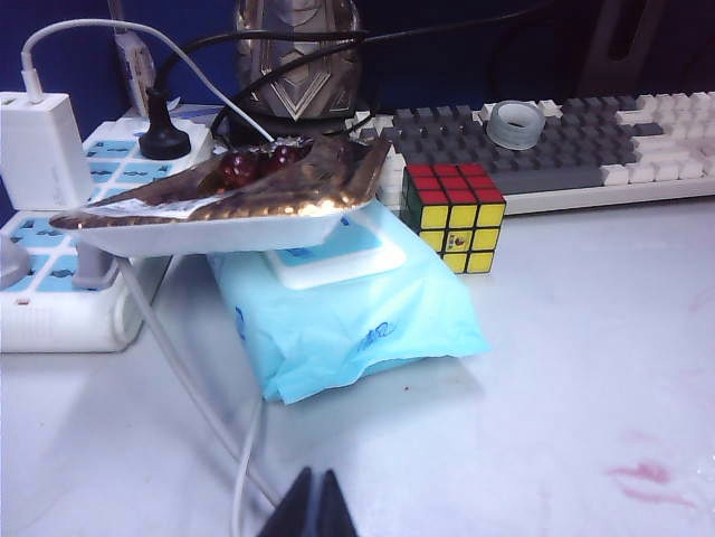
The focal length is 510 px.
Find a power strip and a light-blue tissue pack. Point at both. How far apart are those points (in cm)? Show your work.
Power strip: at (50, 316), depth: about 26.9 cm
Light-blue tissue pack: at (318, 338), depth: about 24.0 cm
Gap in the image plane: about 14.4 cm
Depth gap = 26.9 - 24.0 = 2.9 cm
Straight-line distance = sqrt(gap in the image plane^2 + depth gap^2) = sqrt(14.4^2 + 2.9^2) = 14.7 cm
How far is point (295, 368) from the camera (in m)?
0.238
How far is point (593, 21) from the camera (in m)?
0.527
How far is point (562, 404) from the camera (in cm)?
26.3
